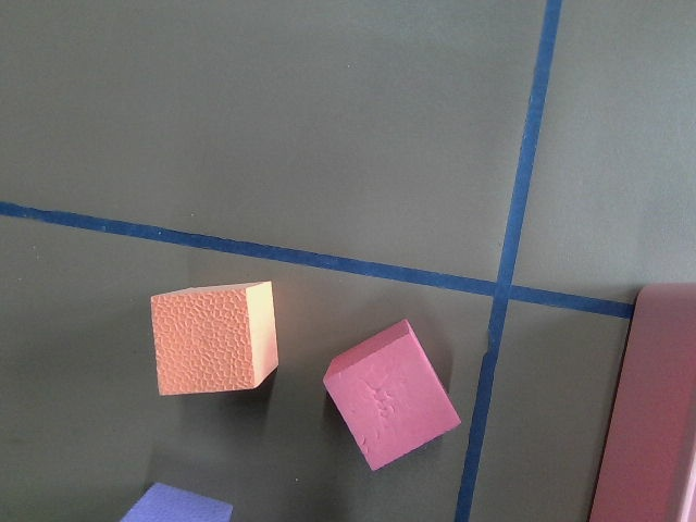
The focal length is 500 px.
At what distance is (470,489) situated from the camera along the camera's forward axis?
1.148ft

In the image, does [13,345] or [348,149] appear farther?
[13,345]

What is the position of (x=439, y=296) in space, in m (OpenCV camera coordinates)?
(0.063, 0.026, 0.347)

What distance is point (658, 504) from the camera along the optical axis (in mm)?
278

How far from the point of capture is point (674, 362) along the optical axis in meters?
0.288

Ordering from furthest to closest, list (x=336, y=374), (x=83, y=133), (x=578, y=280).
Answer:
(x=83, y=133) > (x=578, y=280) > (x=336, y=374)

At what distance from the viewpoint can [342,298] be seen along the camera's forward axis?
0.352 meters

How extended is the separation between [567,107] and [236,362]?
271mm

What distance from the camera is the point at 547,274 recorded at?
0.341 metres

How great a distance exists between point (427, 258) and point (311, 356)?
0.107 meters

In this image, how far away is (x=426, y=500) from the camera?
1.156 ft

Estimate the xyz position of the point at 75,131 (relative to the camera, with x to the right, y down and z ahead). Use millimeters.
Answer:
(-198, -93, 363)

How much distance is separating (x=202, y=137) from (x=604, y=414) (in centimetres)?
33.8

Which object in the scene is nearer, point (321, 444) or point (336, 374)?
point (336, 374)

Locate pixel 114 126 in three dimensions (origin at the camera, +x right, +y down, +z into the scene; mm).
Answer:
(-169, -95, 361)

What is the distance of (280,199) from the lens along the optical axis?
354mm

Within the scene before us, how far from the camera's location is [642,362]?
318 mm

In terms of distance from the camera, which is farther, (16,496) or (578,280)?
(16,496)

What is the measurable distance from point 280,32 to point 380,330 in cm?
21.9

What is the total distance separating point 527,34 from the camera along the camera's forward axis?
1.106ft

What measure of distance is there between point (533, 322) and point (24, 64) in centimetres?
40.8

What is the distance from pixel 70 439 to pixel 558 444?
351mm

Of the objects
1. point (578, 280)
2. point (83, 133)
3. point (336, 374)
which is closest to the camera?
point (336, 374)
